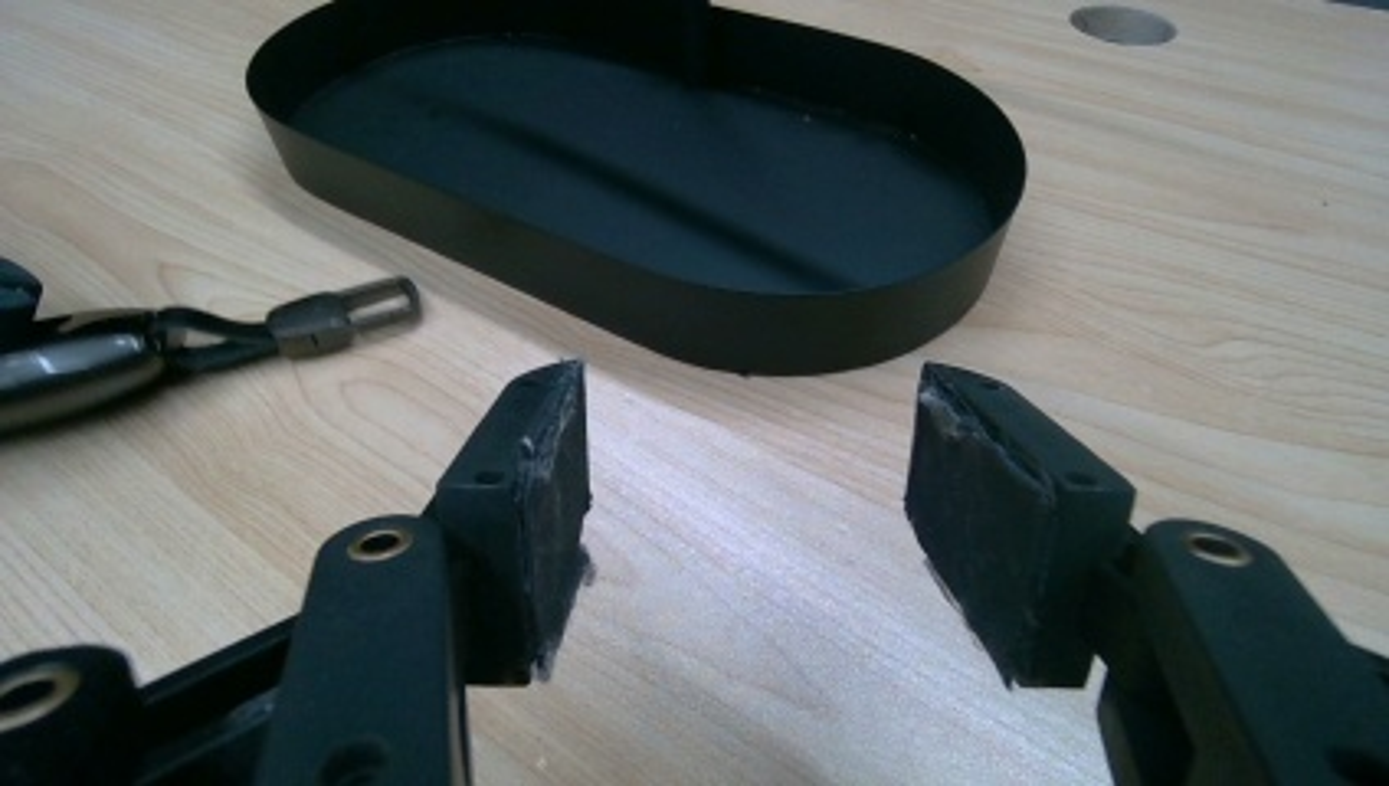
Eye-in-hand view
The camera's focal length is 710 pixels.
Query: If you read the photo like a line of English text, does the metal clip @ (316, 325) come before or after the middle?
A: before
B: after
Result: A
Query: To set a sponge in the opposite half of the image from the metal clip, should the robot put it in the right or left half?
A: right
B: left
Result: A
